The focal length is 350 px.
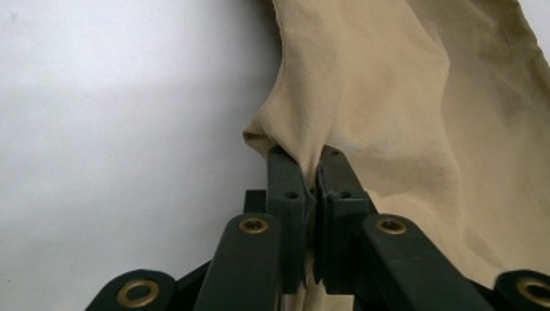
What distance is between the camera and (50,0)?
157 millimetres

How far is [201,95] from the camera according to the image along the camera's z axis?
6.74 inches

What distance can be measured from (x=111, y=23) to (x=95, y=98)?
1.62 inches

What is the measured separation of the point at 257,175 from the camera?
6.60 inches

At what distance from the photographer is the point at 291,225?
84mm

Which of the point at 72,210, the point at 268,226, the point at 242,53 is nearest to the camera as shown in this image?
the point at 268,226

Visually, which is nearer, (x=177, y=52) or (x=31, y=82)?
(x=31, y=82)

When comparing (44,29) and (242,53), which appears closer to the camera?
(44,29)

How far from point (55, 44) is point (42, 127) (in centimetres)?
3.9

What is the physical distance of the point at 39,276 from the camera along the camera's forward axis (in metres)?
0.12

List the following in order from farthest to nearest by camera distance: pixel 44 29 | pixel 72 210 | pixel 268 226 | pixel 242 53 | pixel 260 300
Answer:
1. pixel 242 53
2. pixel 44 29
3. pixel 72 210
4. pixel 268 226
5. pixel 260 300

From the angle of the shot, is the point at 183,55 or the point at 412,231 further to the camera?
the point at 183,55

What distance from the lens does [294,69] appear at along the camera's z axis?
11.6 centimetres

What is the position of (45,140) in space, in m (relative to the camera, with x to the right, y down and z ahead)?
(-0.089, -0.006, 0.135)

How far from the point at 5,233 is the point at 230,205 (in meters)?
0.08

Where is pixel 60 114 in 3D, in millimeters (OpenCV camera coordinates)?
(-86, -16, 141)

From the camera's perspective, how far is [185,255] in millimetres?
140

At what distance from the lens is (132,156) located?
147 mm

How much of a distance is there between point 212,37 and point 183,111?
0.159 feet

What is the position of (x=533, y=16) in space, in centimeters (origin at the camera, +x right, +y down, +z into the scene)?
(28.1, -15.1, 37.8)

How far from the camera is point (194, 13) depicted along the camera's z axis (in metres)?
0.19

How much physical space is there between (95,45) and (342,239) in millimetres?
140
